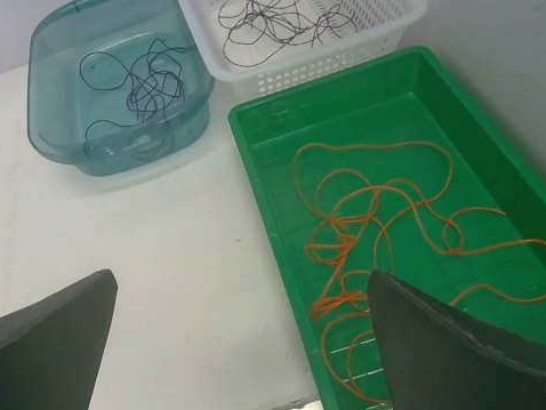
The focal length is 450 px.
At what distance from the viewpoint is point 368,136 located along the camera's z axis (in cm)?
55.9

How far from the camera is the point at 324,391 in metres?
0.342

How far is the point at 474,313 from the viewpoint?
0.413m

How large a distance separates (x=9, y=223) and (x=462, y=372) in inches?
25.12

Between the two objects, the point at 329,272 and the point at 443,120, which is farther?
the point at 443,120

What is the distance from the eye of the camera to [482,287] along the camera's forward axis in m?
0.425

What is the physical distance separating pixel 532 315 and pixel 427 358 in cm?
36.9

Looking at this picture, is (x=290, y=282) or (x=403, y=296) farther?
(x=290, y=282)

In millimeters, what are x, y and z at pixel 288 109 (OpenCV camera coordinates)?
(18, -118, 558)

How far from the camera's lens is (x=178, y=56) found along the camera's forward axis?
722 mm

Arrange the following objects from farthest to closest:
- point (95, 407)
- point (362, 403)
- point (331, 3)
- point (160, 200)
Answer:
point (331, 3) > point (160, 200) > point (95, 407) > point (362, 403)

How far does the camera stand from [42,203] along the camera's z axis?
0.595 meters

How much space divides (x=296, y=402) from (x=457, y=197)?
0.888ft

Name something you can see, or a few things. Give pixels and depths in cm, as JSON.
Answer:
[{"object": "green tray", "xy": [263, 139], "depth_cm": 57.6}]

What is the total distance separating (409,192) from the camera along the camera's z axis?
0.500 m

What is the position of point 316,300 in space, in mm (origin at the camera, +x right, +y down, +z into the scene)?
(42, 93, 433)

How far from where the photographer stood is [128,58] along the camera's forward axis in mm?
747

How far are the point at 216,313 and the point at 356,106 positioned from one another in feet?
1.034
